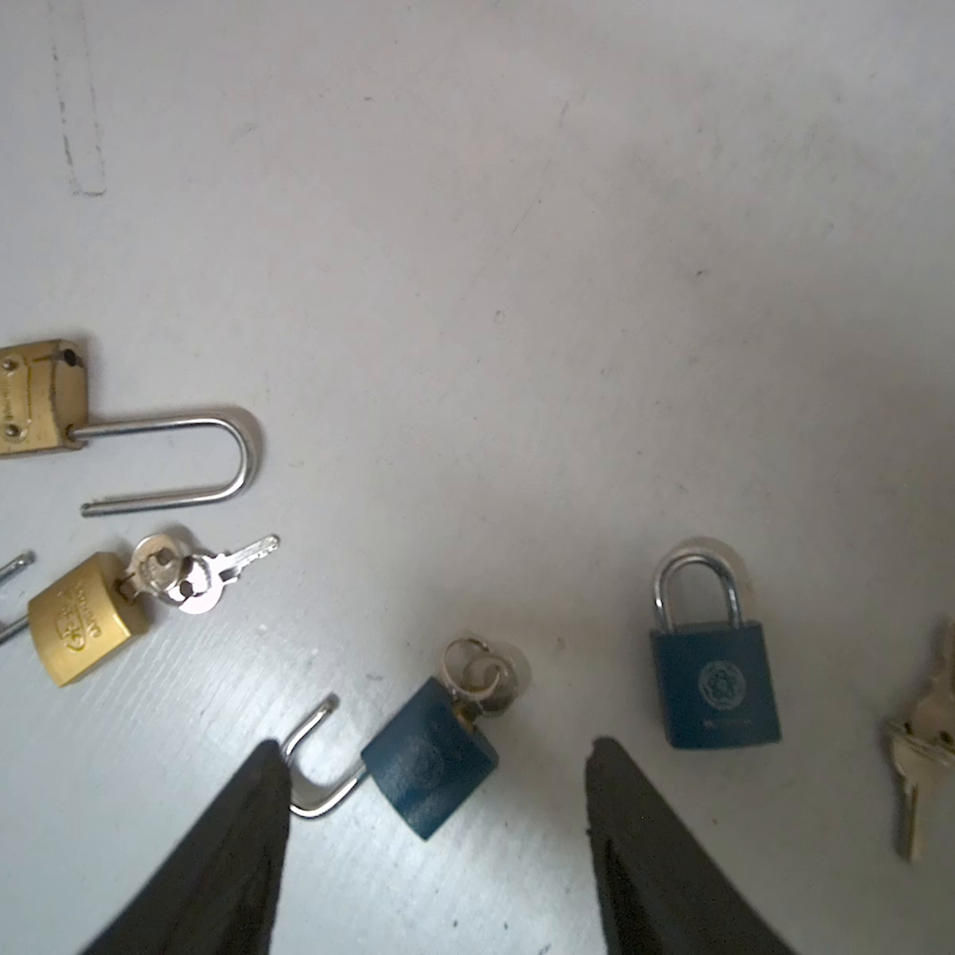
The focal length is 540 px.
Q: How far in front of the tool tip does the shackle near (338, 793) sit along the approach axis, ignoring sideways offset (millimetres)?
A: 26 millimetres
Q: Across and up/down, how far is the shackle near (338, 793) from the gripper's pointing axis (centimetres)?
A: left 2.5 centimetres, down 4.5 centimetres
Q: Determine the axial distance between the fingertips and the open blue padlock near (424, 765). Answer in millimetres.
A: 22 millimetres
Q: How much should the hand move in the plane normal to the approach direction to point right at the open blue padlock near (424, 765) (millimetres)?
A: left 2 millimetres, down 29 millimetres
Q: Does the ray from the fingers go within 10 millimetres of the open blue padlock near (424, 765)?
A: nope
